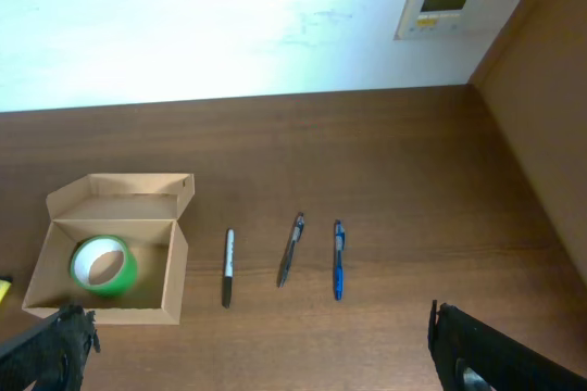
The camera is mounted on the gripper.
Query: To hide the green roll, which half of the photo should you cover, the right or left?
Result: Left.
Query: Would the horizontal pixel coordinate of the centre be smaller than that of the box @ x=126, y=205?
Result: No.
